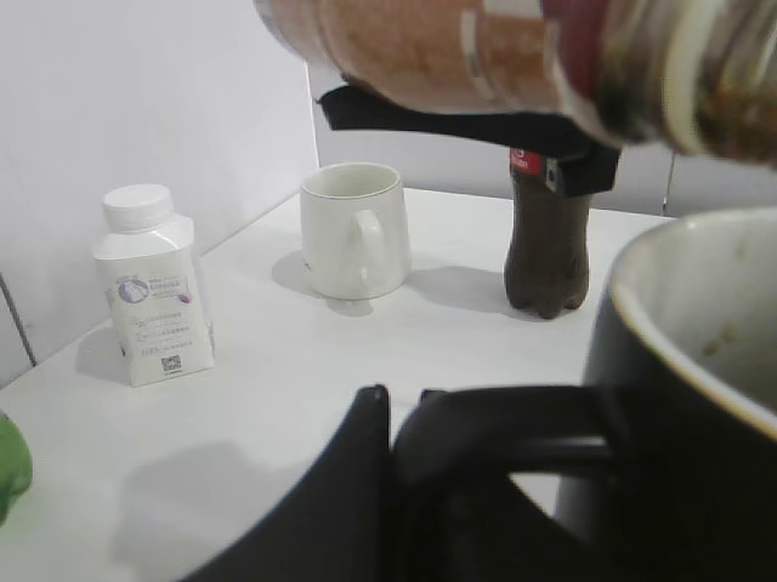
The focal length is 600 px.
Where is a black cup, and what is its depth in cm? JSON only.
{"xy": [662, 448], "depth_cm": 7.4}
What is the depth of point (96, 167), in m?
0.460
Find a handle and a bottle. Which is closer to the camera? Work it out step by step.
Handle: pixel (470, 528), depth ~ 7.1 cm
Bottle: pixel (147, 257), depth ~ 37.0 cm
Comparison: 7.1 < 37.0
Closer to the camera: handle
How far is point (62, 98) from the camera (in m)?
0.427
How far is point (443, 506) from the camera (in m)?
0.077
